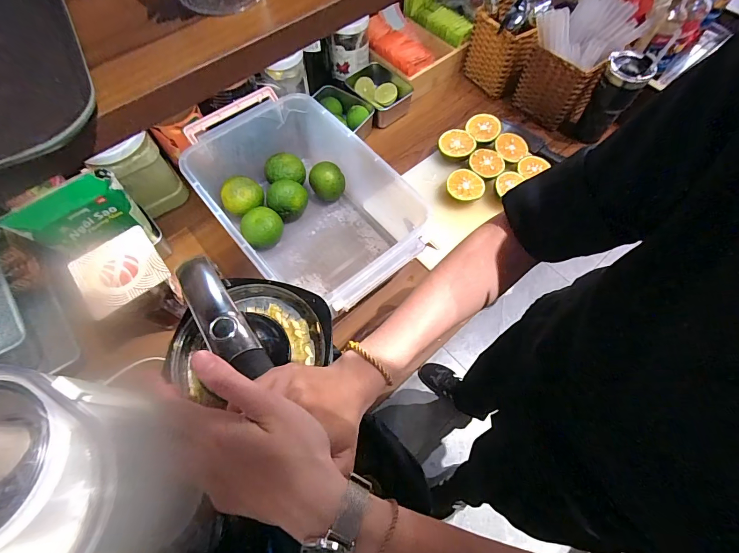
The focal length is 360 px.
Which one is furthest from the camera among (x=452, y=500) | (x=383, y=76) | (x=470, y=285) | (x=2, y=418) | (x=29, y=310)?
(x=452, y=500)

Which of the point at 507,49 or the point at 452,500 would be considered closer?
the point at 507,49

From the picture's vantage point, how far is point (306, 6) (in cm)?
42.1

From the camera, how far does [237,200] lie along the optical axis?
0.631m

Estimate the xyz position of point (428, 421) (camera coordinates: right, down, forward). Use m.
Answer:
(0.208, 0.511, 1.260)

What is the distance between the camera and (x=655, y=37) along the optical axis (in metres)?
0.780

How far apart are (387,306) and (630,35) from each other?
655 mm

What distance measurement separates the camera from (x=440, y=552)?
22.2 centimetres

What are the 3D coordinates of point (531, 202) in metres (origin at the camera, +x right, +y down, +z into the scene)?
(0.138, -0.063, 0.305)

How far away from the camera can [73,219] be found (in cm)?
51.3

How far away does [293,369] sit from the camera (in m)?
0.278

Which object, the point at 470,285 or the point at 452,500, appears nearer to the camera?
the point at 470,285

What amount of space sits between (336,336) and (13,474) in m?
0.390

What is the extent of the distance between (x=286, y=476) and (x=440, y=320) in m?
0.179

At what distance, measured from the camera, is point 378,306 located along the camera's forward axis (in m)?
0.606

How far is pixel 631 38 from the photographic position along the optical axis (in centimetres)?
64.5

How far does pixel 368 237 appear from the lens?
663 mm

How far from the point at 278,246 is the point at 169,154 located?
264 mm

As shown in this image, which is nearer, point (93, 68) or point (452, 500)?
point (93, 68)

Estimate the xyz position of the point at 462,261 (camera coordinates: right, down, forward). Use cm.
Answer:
(8.7, -1.4, 33.4)

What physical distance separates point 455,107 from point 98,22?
646 mm

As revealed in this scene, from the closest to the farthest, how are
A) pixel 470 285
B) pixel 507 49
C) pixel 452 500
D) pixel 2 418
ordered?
pixel 470 285 → pixel 2 418 → pixel 507 49 → pixel 452 500

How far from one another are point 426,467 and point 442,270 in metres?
1.064
